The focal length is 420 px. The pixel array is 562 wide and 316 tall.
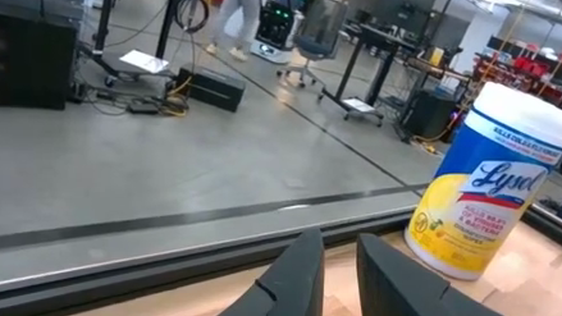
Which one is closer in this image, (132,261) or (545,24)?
(132,261)

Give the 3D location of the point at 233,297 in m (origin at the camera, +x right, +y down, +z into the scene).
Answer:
(-0.033, 0.097, 0.286)

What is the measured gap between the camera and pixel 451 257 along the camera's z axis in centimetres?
40.4

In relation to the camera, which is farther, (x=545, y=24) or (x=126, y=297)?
(x=545, y=24)

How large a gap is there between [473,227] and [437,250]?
44 mm

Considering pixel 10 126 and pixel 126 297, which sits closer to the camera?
pixel 126 297

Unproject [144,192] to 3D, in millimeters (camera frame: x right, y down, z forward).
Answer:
(-583, 150, 1798)

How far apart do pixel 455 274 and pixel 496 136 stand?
14.6 cm

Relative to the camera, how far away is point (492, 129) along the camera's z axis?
0.377 metres

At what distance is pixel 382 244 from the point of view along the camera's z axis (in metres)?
0.095

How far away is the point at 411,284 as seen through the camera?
2.86 inches

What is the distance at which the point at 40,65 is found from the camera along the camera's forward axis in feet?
6.821

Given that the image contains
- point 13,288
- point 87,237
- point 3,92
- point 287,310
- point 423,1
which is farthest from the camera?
point 423,1

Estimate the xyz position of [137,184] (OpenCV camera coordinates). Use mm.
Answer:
(-622, 119, 1836)

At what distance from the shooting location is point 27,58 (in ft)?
6.687

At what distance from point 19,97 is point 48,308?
2207 millimetres

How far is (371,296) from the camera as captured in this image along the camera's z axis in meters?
0.087

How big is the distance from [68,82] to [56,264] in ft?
3.884

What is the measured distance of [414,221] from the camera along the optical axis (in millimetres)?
444

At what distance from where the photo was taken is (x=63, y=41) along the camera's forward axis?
82.44 inches

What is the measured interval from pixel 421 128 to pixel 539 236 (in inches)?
126.32

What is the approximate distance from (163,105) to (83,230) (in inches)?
51.98

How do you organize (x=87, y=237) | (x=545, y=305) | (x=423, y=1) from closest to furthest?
(x=545, y=305) → (x=87, y=237) → (x=423, y=1)
